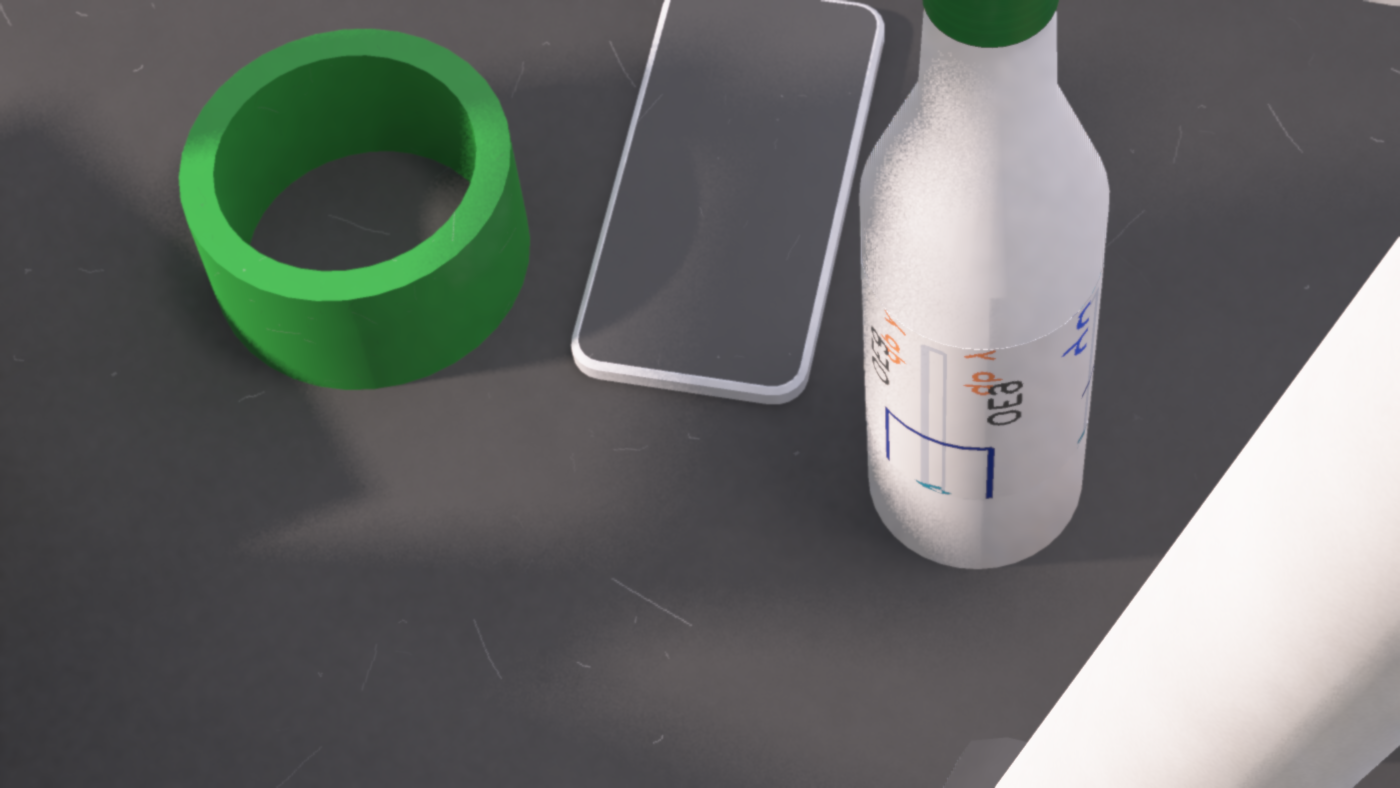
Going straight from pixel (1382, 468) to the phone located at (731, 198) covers 49.8 cm.
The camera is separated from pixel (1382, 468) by 36.8 cm.
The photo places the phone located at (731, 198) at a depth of 85.5 cm.
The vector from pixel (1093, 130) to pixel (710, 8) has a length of 12.5 cm.
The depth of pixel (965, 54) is 62.5 cm.
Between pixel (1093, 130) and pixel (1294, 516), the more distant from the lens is pixel (1093, 130).
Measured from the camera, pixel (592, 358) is 82.9 cm away.
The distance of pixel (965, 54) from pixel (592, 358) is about 23.2 cm.
